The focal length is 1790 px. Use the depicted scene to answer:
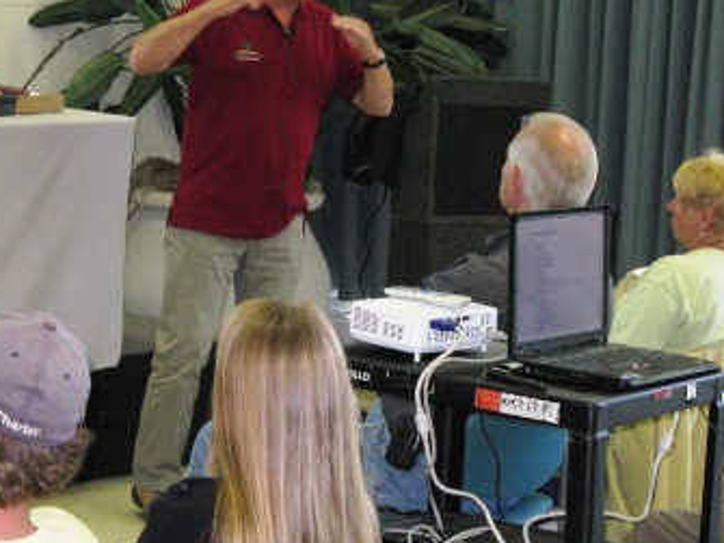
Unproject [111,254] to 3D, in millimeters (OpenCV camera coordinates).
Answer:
(-729, -50, 5196)

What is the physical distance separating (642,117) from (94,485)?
226 centimetres

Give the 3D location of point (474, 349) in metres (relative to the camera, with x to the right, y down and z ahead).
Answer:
(0.19, 0.13, 3.02)

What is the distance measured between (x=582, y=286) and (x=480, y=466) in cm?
65

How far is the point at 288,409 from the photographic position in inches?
87.7

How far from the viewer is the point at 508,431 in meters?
3.60

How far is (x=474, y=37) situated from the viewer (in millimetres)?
6515

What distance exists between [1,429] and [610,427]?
1.06 m

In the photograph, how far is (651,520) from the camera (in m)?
3.66

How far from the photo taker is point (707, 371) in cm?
297

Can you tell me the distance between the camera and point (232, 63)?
475 cm

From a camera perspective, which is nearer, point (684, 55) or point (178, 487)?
point (178, 487)

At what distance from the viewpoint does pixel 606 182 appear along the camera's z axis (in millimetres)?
6312

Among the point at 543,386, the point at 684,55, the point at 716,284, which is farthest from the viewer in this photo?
the point at 684,55

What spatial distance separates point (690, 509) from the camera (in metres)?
3.71

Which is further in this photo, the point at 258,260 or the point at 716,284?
the point at 258,260

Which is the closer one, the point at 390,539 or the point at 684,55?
the point at 390,539

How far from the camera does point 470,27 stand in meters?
6.46

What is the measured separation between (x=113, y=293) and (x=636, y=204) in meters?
1.91

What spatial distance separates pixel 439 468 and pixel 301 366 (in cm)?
113

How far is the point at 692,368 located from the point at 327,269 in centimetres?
398

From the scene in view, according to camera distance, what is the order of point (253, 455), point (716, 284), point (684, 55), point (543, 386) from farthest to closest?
point (684, 55) > point (716, 284) > point (543, 386) > point (253, 455)

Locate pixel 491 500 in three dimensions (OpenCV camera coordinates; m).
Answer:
(0.26, 0.46, 3.64)
